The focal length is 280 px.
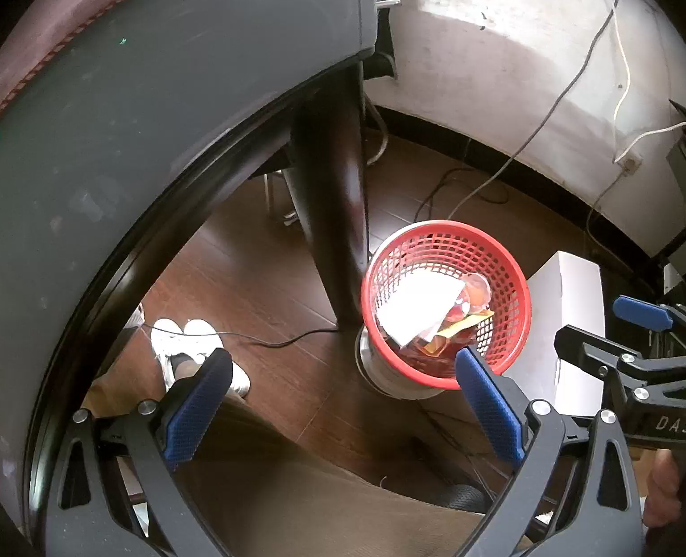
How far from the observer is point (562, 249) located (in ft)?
2.547

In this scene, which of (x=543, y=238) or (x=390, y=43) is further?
(x=543, y=238)

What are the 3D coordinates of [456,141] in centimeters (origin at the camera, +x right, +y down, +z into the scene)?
(44.0, -53.2, 90.7)

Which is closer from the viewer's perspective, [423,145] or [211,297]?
[211,297]

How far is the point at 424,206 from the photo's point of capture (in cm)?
89.0

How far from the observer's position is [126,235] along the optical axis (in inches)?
3.10

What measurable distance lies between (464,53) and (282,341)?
1.052 m

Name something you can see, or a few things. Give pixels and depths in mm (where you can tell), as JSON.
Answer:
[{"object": "grey tabletop", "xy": [121, 143]}, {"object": "white paper sheet", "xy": [418, 306], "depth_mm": 343}, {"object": "red mesh trash basket", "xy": [514, 277]}, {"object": "dark table leg", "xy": [335, 219], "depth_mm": 305}]

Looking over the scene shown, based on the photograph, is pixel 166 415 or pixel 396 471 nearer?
pixel 166 415

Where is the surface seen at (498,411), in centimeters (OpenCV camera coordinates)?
(5.0, 4.3, 7.1)

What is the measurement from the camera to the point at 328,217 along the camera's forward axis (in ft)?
0.982

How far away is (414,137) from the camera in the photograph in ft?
3.307

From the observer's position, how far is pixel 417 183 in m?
0.934

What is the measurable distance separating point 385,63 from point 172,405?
862mm

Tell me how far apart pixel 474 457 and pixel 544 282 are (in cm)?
49.9

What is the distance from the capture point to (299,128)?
0.604ft

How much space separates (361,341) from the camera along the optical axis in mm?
680

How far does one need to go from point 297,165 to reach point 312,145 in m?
0.028
